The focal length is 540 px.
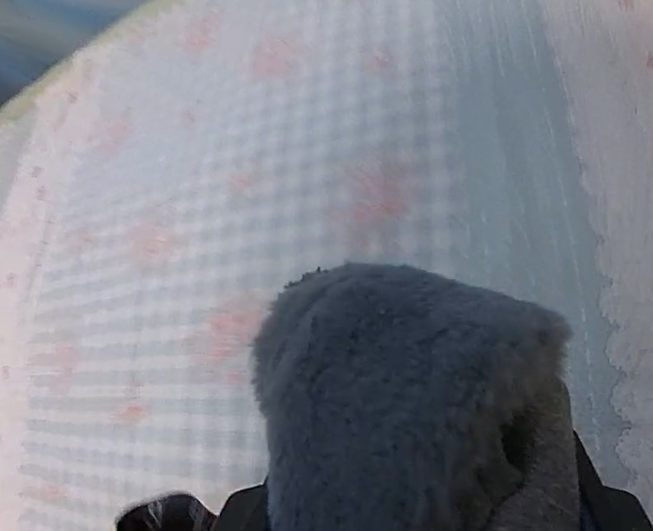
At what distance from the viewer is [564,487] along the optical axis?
78mm

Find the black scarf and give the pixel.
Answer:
(163, 521)

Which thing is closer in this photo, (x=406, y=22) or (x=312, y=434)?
(x=312, y=434)

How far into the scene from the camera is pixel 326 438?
86 millimetres

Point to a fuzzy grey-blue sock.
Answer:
[411,464]

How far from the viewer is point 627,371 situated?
7.13 inches

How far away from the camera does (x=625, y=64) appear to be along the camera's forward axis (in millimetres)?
231

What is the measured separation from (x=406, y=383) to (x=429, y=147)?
0.204 meters

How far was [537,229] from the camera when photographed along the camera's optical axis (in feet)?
0.729

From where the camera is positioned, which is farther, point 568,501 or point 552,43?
point 552,43

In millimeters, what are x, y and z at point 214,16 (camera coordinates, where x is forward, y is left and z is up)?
(437, 107, 220)

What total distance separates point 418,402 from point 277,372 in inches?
1.09

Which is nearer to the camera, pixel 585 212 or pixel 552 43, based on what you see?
pixel 585 212

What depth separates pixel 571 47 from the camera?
0.251m

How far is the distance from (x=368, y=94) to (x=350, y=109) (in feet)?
0.045

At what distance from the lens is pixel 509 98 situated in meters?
0.257

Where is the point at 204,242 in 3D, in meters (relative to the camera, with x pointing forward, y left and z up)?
(0.323, 0.075, 0.015)

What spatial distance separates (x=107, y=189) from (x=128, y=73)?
0.465 feet

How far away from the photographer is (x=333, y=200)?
0.936ft
